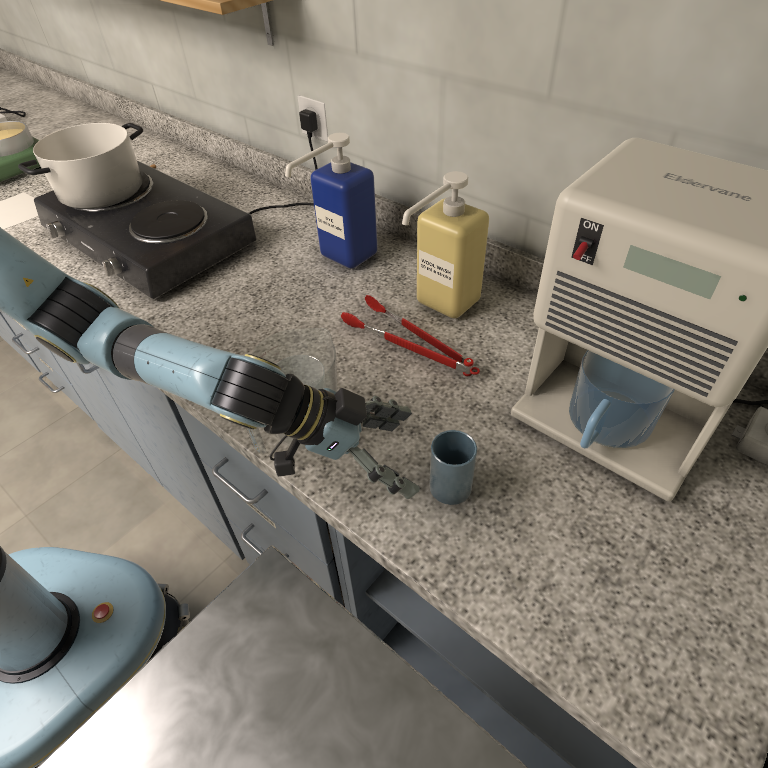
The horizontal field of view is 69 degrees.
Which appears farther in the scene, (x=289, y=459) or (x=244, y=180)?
(x=244, y=180)

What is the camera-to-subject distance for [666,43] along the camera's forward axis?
73.2 centimetres

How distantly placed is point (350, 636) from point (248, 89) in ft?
4.031

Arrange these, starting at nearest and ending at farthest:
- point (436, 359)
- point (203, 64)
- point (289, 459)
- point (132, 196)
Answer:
point (289, 459), point (436, 359), point (132, 196), point (203, 64)

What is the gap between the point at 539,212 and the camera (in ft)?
3.285

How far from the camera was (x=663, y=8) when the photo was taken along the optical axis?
71.3 centimetres

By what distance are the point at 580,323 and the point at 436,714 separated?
469 millimetres

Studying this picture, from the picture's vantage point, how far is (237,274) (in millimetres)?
1168

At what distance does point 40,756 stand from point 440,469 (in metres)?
1.087

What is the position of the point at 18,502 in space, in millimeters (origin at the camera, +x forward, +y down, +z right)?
(1814, 383, -1182)

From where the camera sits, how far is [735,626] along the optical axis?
65.0cm

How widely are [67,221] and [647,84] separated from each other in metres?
1.127

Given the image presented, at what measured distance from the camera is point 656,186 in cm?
59.8

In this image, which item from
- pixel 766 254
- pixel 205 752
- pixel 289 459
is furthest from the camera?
pixel 289 459

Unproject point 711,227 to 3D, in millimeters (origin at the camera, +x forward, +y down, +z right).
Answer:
(540, -150, 315)

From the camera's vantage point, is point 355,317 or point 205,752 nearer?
point 205,752

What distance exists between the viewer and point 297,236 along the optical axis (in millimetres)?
1262

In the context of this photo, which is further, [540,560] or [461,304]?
[461,304]

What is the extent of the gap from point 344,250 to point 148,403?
20.86 inches

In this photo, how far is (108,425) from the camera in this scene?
68.56 inches

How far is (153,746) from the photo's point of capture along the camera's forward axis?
1.923ft

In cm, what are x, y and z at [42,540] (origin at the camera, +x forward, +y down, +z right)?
(171.7, 47.9, -104.5)

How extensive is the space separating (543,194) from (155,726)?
3.106 feet
